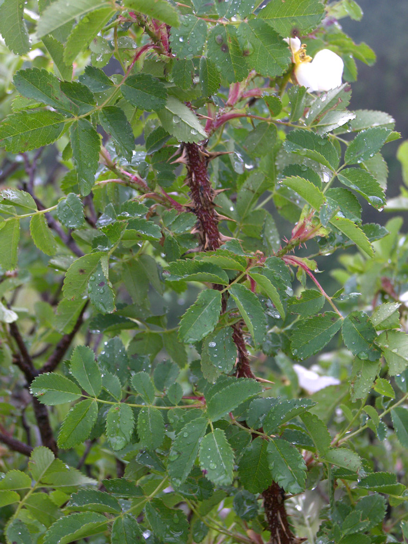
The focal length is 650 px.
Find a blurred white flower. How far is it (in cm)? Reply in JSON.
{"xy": [315, 67], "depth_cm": 19.9}
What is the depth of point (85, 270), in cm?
18.4
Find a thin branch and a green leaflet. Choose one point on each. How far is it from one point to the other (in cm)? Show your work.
Thin branch: pixel (30, 376), depth ≈ 24.7 cm
Green leaflet: pixel (85, 153), depth ≈ 18.0 cm
Gap across the image ≈ 7.9 cm
Depth gap = 24.7 - 18.0 = 6.7 cm
Total distance = sqrt(gap across the image^2 + depth gap^2) = sqrt(7.9^2 + 6.7^2) = 10.4 cm
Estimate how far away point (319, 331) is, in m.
0.185
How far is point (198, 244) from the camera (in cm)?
19.9
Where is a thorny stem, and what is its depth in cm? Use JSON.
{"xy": [243, 364], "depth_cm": 19.7}
